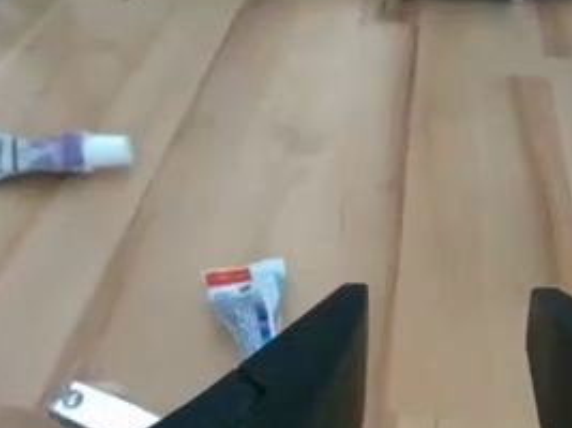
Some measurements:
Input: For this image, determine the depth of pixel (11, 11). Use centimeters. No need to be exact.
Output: roughly 54 cm
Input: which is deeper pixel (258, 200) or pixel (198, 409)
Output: pixel (258, 200)
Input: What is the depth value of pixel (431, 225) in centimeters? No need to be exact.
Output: roughly 35 cm
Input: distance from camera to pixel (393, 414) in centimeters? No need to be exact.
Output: roughly 28 cm
